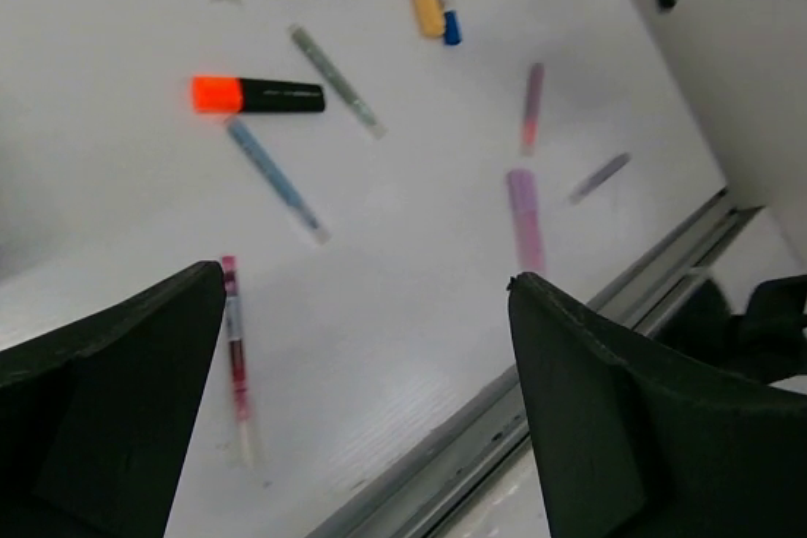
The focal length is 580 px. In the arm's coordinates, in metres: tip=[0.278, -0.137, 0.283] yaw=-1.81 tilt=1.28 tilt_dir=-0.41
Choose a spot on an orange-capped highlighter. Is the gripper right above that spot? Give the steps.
Orange-capped highlighter: pixel (215, 95)
Spot straight below the gripper: (170, 365)
Error right in the picture ≈ 0.003 m
Error up in the picture ≈ 0.191 m
Picture right, in the arm's axes = (cos(yaw), sin(yaw)) = (cos(-1.81), sin(-1.81)) = (-0.237, -0.972)
Picture up, in the arm's axes = (-sin(yaw), cos(yaw)) = (0.972, -0.237)
Move = error right * picture right + error up * picture up = 0.003 * (-0.237, -0.972) + 0.191 * (0.972, -0.237) = (0.185, -0.048) m
Goal = tip + move = (0.278, -0.137) + (0.185, -0.048) = (0.463, -0.185) m
Length of the move = sqrt(0.185^2 + (-0.048)^2) = 0.191 m
Lined up (within 0.02 m)? 0.191 >= 0.02, so no
